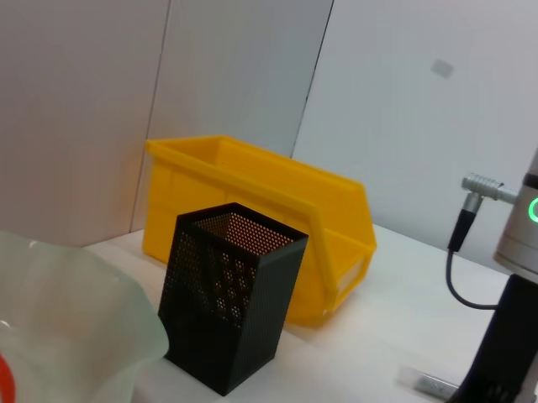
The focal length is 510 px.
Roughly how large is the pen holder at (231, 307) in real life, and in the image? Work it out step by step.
Physical size: about 13.4 cm
Opposite edges: (198, 380), (248, 208)
Size in pixels = sqrt((248 - 198)^2 + (380 - 208)^2) = 179 px
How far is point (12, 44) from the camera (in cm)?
37.5
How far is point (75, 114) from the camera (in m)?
0.449
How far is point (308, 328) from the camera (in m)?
0.476
